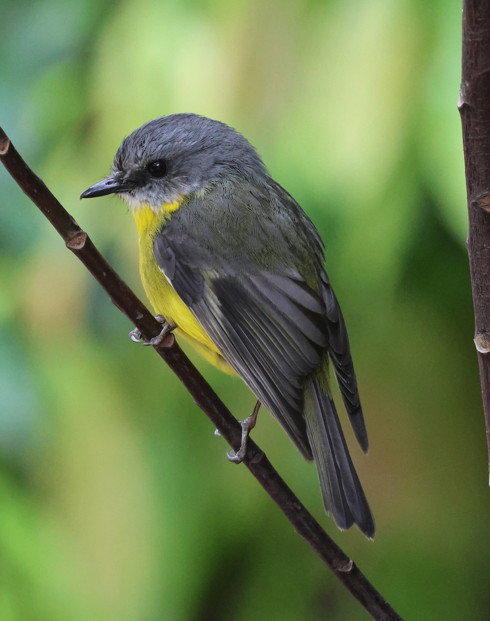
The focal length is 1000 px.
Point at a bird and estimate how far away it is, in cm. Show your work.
Pixel: (245, 286)
Endpoints: (151, 122), (372, 538)
Size in the image = sqrt((372 - 151)^2 + (538 - 122)^2) = 471 px
True size: about 12.8 cm
Distance = focal length * true size / size in the image = 1000 * 12.8 / 471 = 27.2 cm
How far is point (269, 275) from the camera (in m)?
0.269
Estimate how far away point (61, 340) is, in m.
0.318
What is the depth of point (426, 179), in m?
0.306
